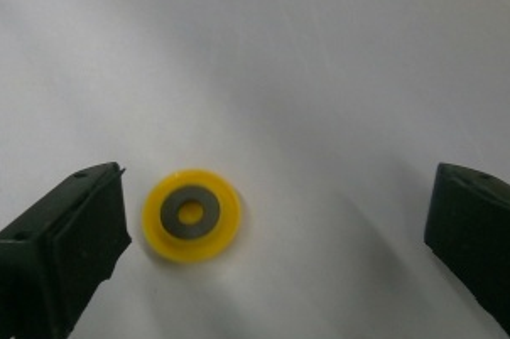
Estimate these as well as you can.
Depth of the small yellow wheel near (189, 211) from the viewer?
~116 millimeters
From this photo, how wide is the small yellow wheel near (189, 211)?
~30 millimeters
